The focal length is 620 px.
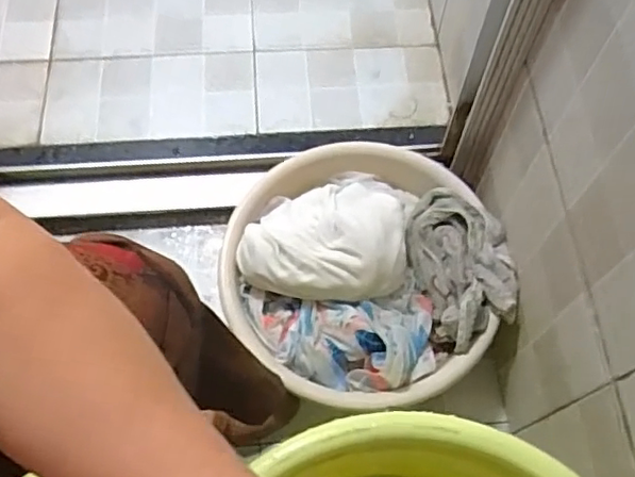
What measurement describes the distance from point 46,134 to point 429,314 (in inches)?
23.20

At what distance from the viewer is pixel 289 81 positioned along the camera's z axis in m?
0.948

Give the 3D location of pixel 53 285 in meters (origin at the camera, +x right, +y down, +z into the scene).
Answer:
(-0.118, 0.021, 0.284)

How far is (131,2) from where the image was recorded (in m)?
0.971

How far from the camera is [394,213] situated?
694mm

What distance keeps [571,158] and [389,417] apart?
0.278 metres

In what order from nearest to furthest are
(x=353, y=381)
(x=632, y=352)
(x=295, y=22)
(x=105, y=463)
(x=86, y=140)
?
(x=105, y=463) → (x=632, y=352) → (x=353, y=381) → (x=86, y=140) → (x=295, y=22)

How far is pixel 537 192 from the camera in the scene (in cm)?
59.9

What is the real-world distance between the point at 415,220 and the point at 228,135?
31.9cm

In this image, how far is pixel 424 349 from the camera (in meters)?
0.670

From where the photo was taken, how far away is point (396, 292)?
2.238 feet

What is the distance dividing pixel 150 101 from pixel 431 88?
16.39 inches

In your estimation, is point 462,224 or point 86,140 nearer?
point 462,224

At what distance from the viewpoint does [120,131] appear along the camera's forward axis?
890mm

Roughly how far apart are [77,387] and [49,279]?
0.050 m

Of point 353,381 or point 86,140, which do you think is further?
point 86,140

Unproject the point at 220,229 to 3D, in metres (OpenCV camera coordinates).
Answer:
(-0.130, -0.012, 0.845)

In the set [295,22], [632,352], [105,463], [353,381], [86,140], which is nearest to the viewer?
[105,463]

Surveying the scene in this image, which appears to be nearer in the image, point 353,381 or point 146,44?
point 353,381

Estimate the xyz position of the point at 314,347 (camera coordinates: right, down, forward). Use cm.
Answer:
(-0.3, 11.7, 66.8)

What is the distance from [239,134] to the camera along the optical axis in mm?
898

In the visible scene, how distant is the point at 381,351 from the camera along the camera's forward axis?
2.166 feet

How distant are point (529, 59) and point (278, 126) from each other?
1.292 ft
